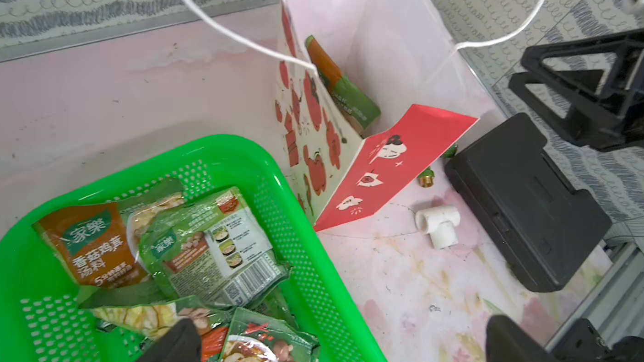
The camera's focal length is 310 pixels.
- Looking at this frame, how far are the fingertips from the white pipe tee at (437,225)?
- 15.4 inches.
- The green perforated basket at (327,296) is to the right of the end effector, true?
- No.
- How far should I advance the hand so its fingertips are level with the green perforated basket at (327,296)?
- 6.9 inches.
